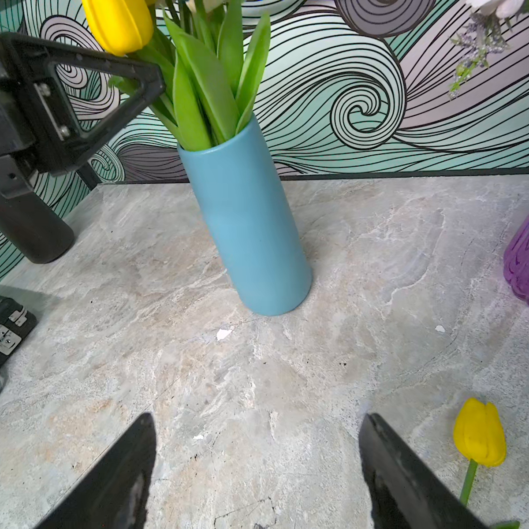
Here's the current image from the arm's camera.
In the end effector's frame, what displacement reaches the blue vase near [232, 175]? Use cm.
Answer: left 2.0 cm; up 3.6 cm; forward 19.8 cm
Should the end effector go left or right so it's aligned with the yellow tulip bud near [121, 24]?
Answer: left
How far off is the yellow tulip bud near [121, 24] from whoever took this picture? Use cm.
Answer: 17.0 cm
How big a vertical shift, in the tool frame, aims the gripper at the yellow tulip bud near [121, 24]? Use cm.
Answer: up 12.6 cm
